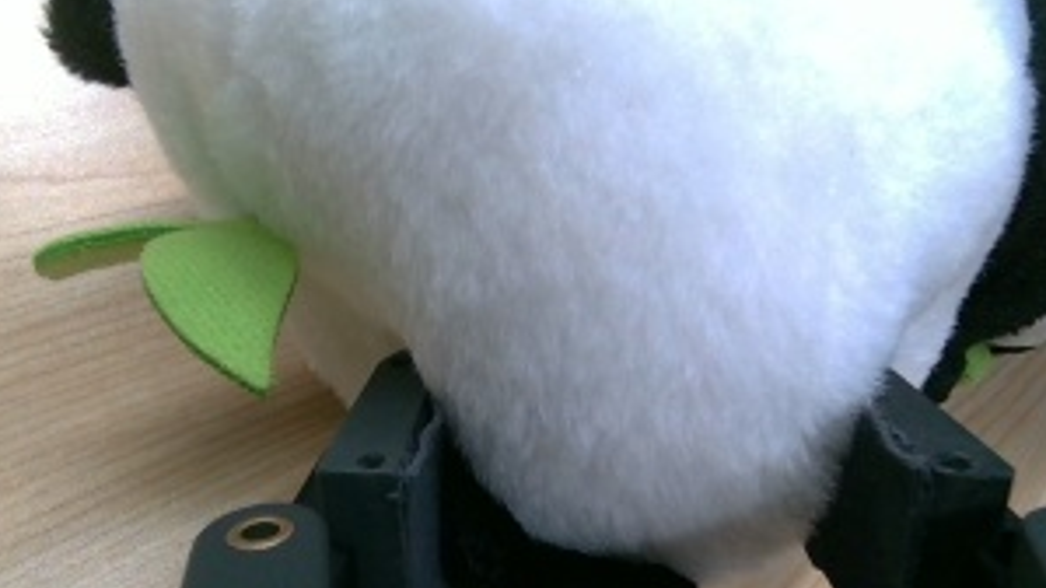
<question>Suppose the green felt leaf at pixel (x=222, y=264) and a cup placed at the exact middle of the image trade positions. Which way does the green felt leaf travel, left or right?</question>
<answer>right</answer>
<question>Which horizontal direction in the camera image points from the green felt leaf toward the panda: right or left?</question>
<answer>right</answer>
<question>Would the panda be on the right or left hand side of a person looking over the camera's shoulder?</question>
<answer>right</answer>
